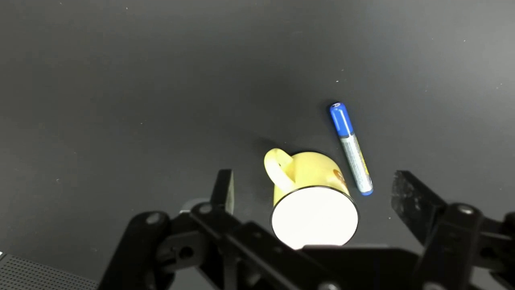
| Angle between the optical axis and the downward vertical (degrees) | 28 |
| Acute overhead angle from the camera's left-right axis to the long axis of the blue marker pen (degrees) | 65 |
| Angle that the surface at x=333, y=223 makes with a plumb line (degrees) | 83 |
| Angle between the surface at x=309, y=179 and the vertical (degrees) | 3 |
